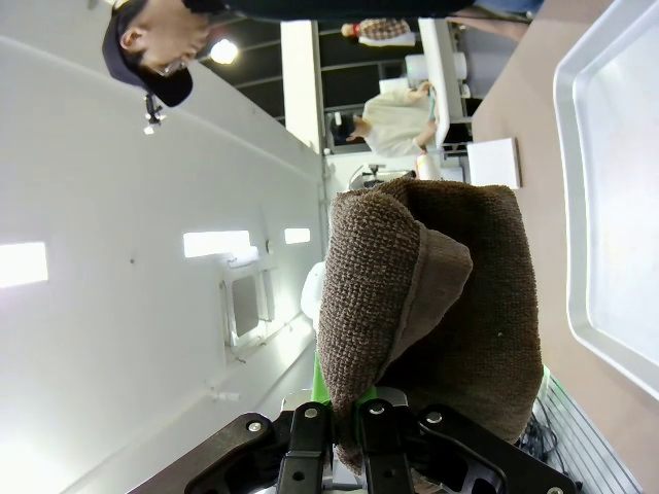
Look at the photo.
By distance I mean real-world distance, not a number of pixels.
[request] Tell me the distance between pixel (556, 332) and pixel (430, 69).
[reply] 1.96 m
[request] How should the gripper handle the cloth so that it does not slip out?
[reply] Grip several layers firmly and lift slowly.
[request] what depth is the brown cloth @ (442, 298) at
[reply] 0.11 m
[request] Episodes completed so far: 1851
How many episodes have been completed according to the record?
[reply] 1851 episodes
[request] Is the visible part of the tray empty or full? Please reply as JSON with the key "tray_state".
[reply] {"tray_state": "empty"}
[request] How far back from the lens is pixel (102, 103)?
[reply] 1.81 m
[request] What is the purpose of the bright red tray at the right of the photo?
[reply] The tray is white, not red.
